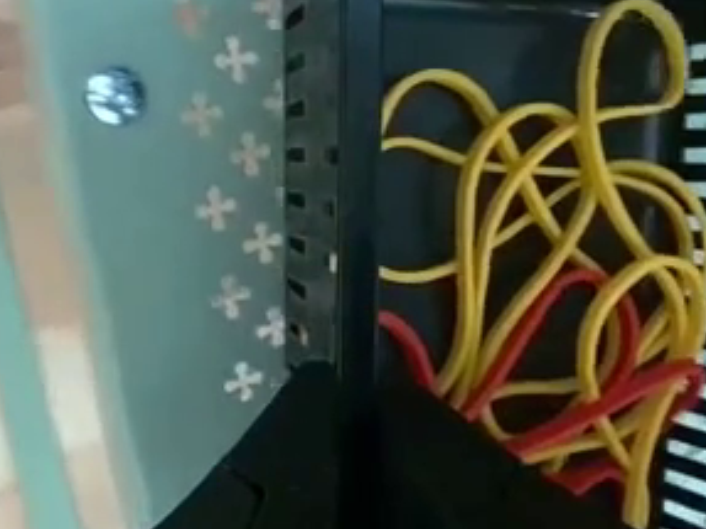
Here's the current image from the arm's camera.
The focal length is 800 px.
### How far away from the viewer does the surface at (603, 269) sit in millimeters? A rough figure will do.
157 mm

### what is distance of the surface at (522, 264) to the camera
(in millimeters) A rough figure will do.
154 mm

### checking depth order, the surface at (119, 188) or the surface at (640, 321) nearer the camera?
the surface at (119, 188)

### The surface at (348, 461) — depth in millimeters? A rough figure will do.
88 mm

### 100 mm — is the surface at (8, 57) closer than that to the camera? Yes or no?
no

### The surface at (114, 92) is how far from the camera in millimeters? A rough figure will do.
123 mm

